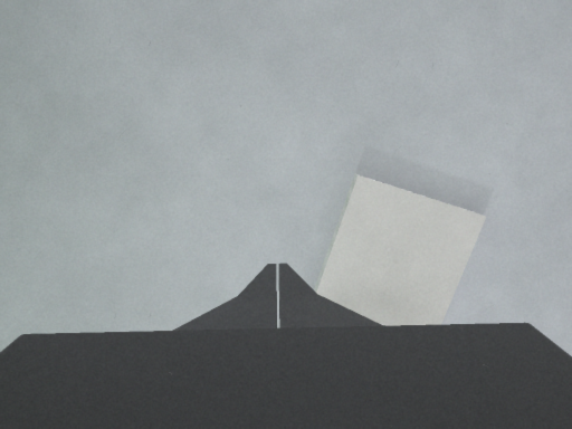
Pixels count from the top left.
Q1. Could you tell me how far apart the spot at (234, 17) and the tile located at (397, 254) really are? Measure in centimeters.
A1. Just about 16.7 centimeters.

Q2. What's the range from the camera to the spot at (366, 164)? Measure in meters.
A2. 0.262 meters.

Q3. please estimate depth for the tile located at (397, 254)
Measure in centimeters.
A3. 26.7 centimeters or so.

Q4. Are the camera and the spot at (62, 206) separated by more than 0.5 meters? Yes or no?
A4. no

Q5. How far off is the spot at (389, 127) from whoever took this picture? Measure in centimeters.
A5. Close to 25.8 centimeters.

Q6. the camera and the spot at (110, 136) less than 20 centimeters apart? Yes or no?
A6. no

